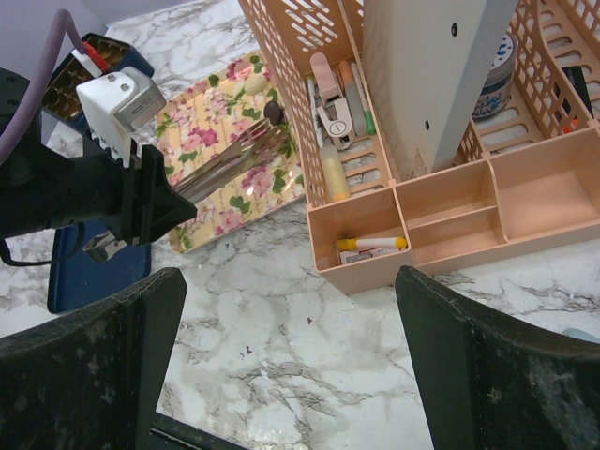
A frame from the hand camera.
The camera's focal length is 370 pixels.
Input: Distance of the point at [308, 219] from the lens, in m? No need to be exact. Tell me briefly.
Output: From the lens, the point at [308, 219] is about 0.34 metres away.
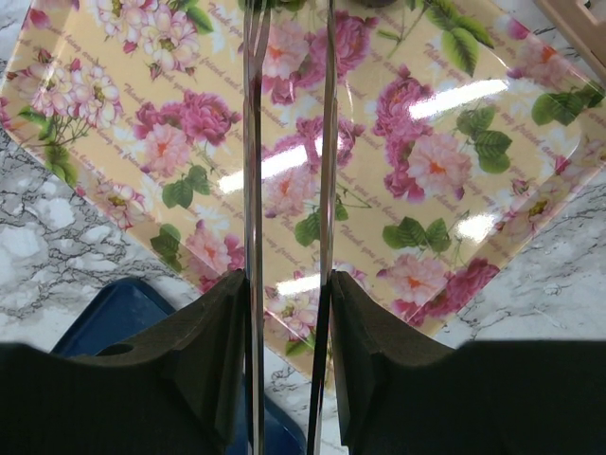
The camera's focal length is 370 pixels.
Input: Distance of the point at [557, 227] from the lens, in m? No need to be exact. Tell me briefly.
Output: From the lens, the point at [557, 227] is about 0.20 metres away.
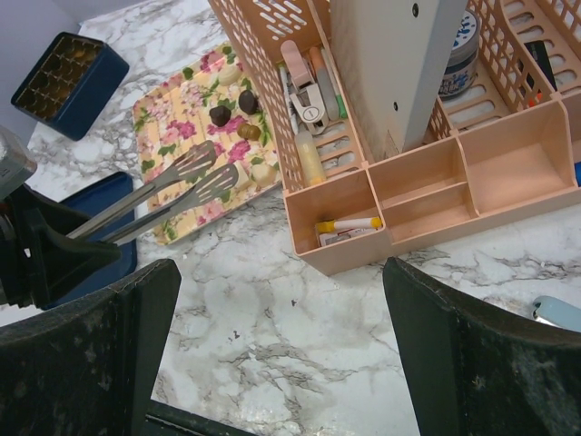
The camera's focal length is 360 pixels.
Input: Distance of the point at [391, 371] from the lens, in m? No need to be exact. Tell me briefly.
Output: From the lens, the point at [391, 371] is about 0.34 metres away.
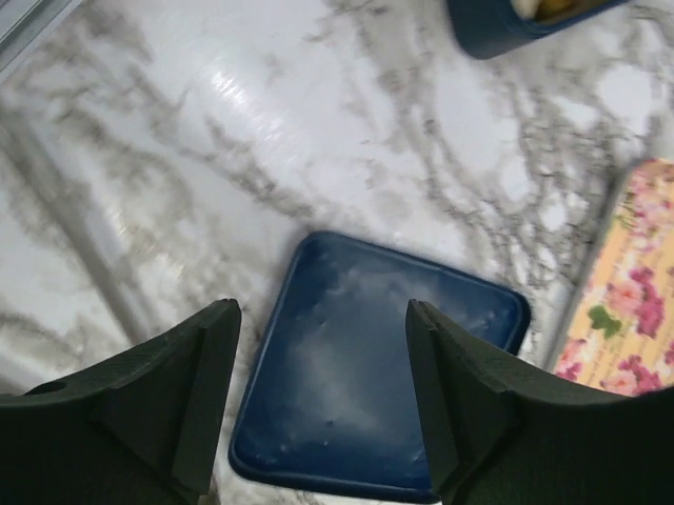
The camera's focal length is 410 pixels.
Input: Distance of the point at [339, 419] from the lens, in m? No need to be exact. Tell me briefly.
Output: From the lens, the point at [339, 419] is about 0.30 metres away.
